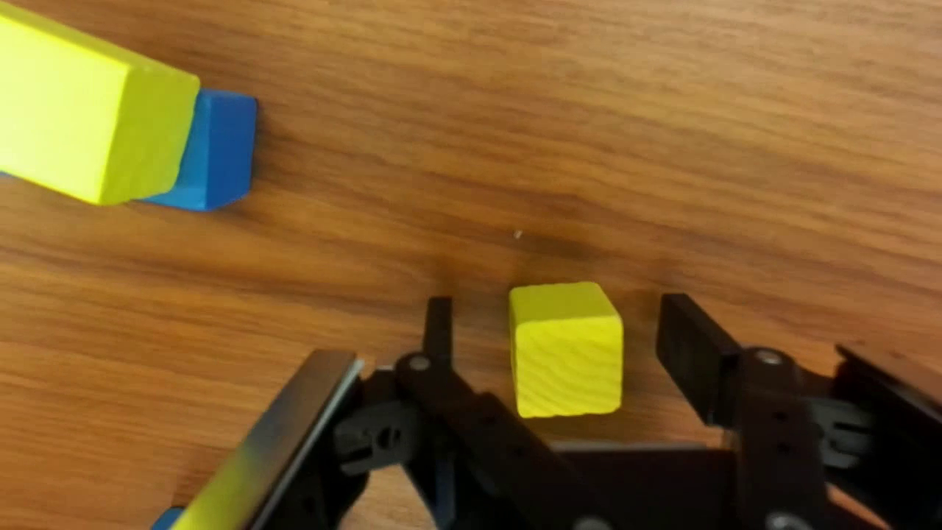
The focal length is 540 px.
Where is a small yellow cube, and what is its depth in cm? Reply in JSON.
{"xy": [568, 361], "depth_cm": 14.4}
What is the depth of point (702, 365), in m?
0.141
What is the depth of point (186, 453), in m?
0.189
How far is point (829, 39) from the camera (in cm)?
14.8
